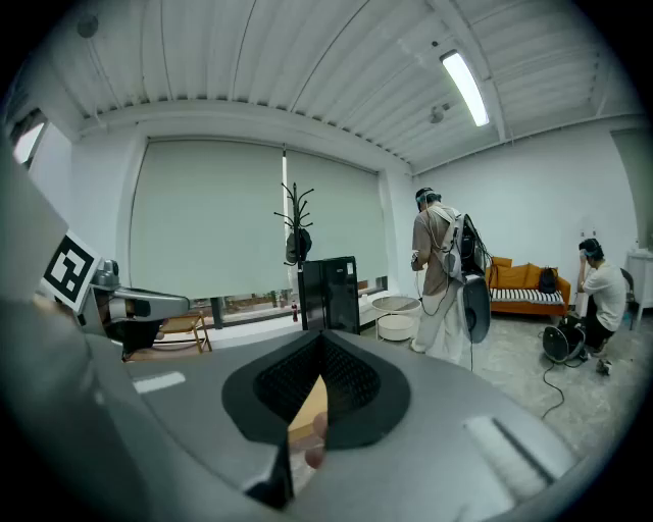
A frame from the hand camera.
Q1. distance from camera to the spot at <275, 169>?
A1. 1.63 m

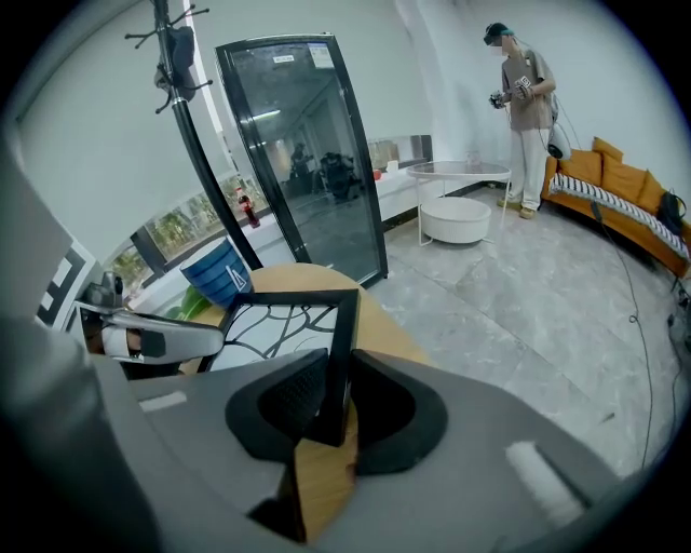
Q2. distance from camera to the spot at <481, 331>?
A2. 0.45 m

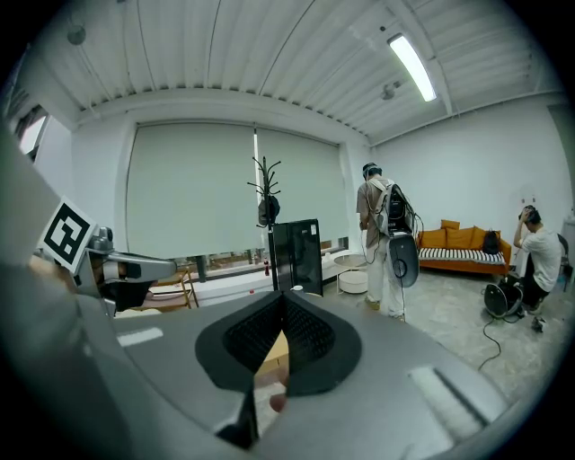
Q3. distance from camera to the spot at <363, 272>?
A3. 1.74 m

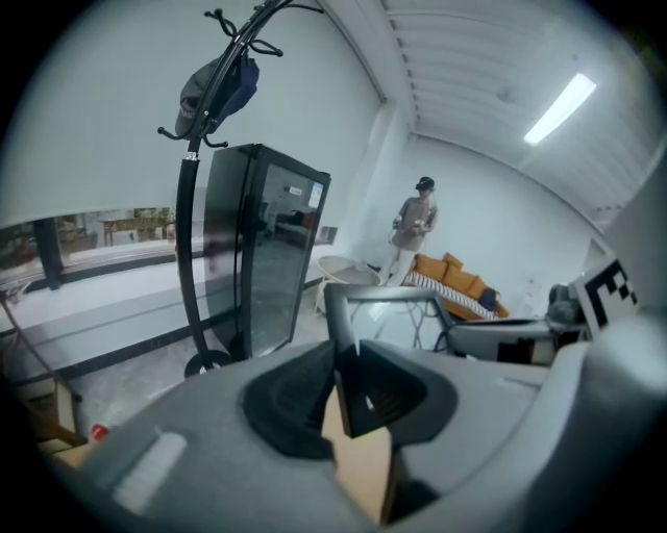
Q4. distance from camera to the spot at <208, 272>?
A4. 0.62 m

